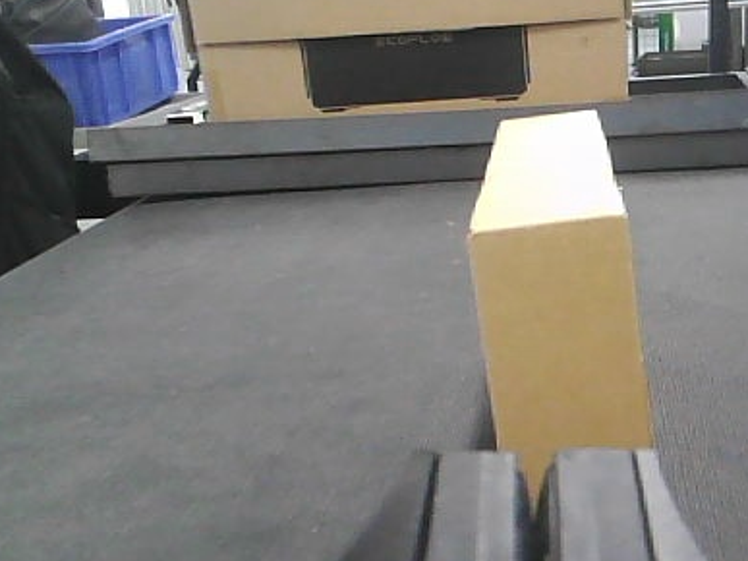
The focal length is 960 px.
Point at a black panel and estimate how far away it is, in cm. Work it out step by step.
Location: (416, 66)
Edge pixels: (306, 75), (526, 61)
Span in pixels = √((526 - 306)² + (75 - 61)²) = 220 px
Physical span ≈ 24.2 cm
Distance = focal length × physical span / span in pixels = 960 × 24.2 / 220 = 105.6 cm
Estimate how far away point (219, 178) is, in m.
1.08
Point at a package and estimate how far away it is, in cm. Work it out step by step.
Location: (559, 287)
Edge pixels: (478, 312), (637, 293)
Span in pixels = √((637 - 478)² + (312 - 293)²) = 160 px
Physical span ≈ 5.2 cm
Distance = focal length × physical span / span in pixels = 960 × 5.2 / 160 = 31.2 cm
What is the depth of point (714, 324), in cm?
60.1
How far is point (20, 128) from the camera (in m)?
1.20
